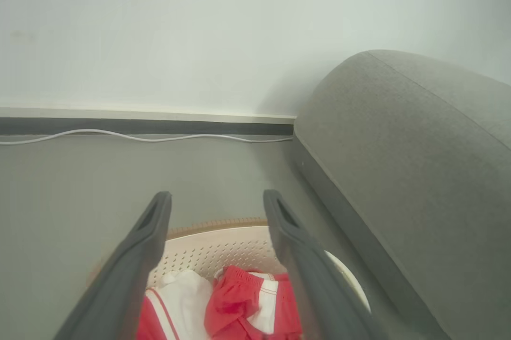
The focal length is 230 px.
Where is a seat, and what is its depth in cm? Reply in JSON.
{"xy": [416, 165], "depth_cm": 35.1}
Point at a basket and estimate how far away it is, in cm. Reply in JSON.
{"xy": [222, 245], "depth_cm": 33.7}
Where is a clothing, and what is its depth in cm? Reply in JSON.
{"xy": [245, 302], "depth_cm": 27.8}
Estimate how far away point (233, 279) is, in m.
0.296
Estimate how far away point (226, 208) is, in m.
0.511
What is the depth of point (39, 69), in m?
0.419
